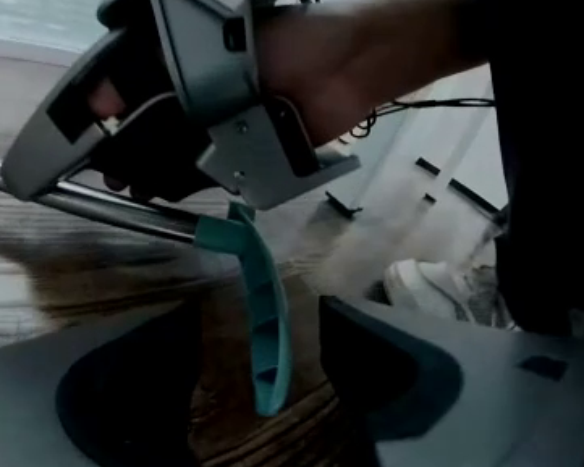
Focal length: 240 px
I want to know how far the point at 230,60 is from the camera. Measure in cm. Around 8.4cm.
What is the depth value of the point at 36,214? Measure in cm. 12.3cm from the camera.
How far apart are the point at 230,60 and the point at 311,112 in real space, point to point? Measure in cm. It's about 5.1cm.
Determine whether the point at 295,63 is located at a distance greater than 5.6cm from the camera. Yes
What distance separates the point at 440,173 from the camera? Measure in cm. Looks like 93.5cm.
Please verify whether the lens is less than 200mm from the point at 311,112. Yes
